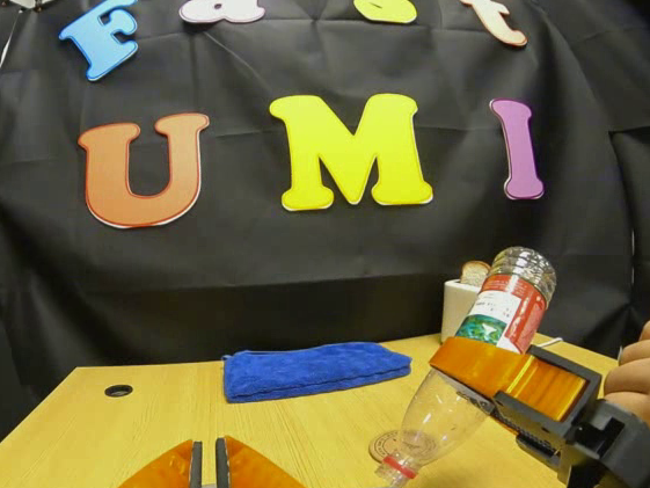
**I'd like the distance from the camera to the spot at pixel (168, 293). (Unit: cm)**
70.0cm

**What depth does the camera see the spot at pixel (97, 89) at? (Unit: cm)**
73.9cm

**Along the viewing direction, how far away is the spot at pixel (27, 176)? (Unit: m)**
0.636m

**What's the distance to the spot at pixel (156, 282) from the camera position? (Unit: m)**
0.695m

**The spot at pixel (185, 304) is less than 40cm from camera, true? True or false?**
false

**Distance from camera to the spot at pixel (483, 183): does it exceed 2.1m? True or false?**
false

